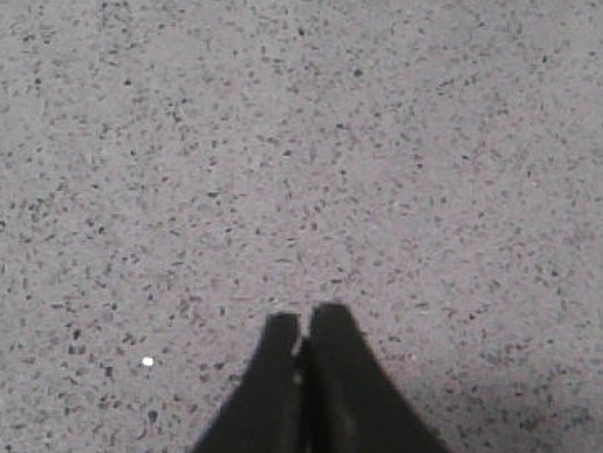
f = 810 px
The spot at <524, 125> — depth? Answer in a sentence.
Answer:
The z-distance from the camera to the spot at <524, 125> is 29.1 centimeters.
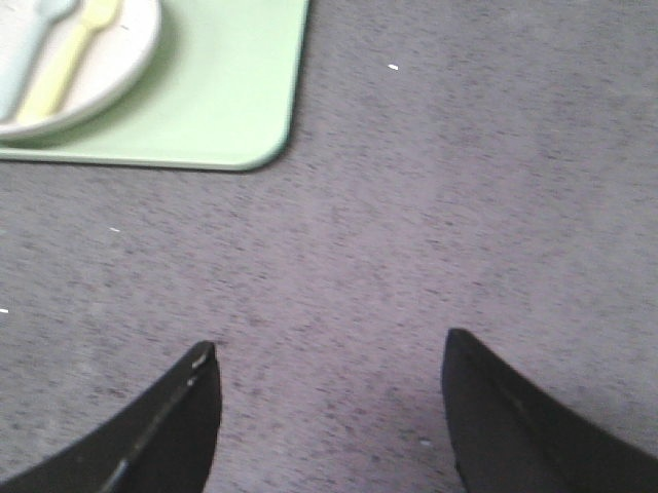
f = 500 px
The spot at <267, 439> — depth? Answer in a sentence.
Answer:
The z-distance from the camera to the spot at <267, 439> is 26.2 centimeters.
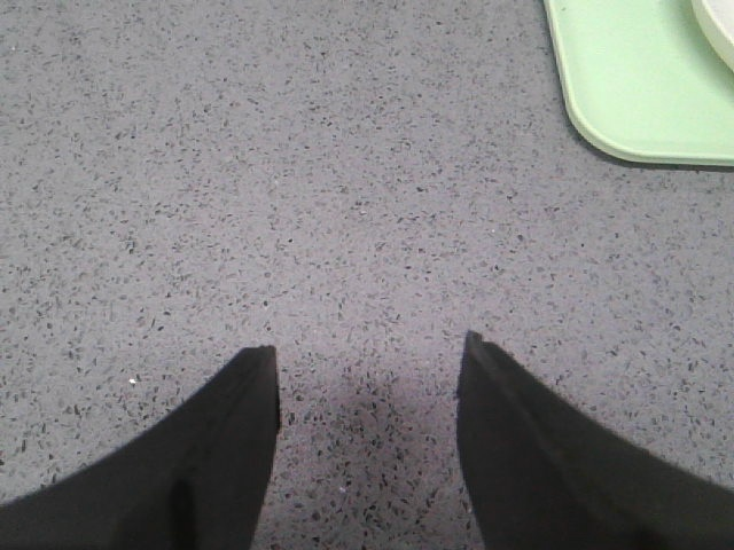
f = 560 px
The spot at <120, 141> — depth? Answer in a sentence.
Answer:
The z-distance from the camera to the spot at <120, 141> is 27.5 centimeters.
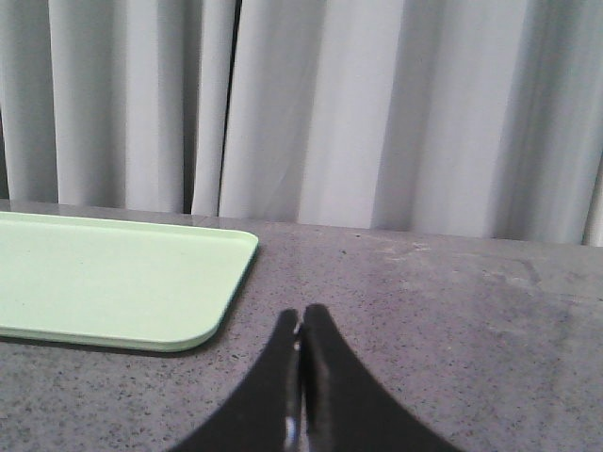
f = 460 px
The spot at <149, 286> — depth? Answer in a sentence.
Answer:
The z-distance from the camera to the spot at <149, 286> is 44.1 centimeters.
